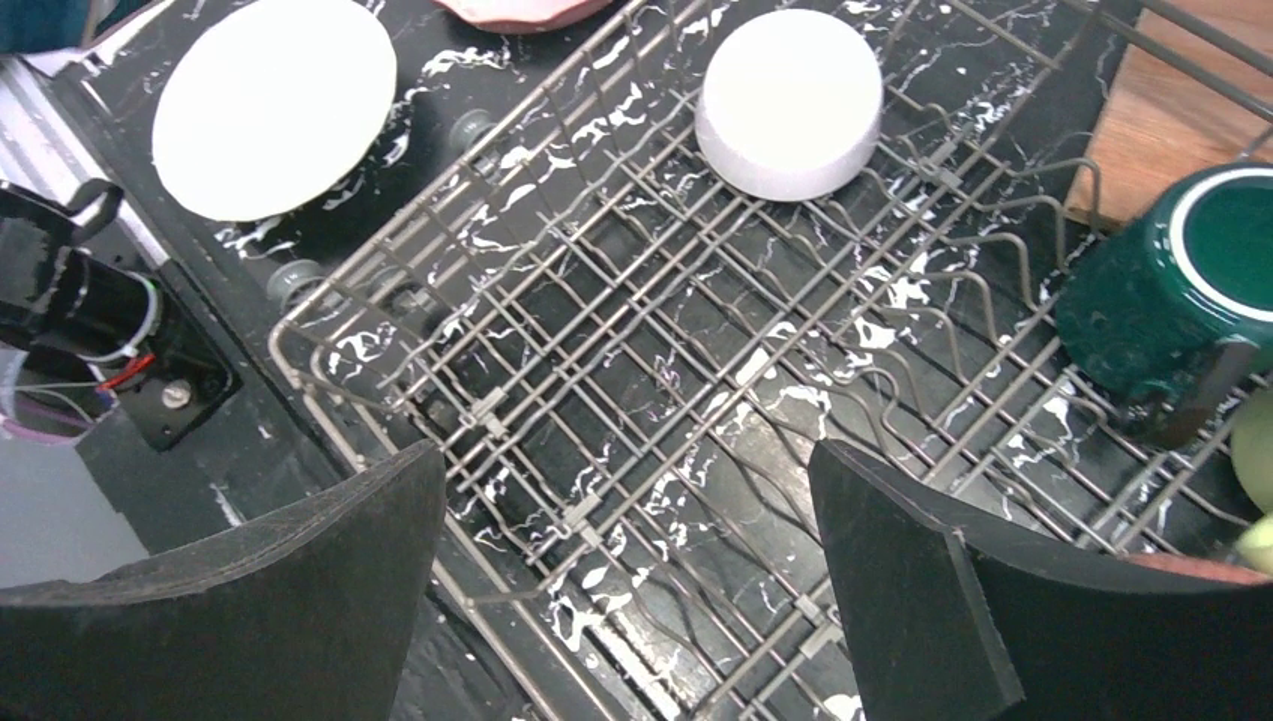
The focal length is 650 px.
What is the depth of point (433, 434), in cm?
38.2
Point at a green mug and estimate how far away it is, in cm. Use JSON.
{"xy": [1164, 304], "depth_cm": 26.9}
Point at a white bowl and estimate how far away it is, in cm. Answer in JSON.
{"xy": [793, 83], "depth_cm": 34.7}
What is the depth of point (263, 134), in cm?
47.2
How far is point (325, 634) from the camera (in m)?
0.091
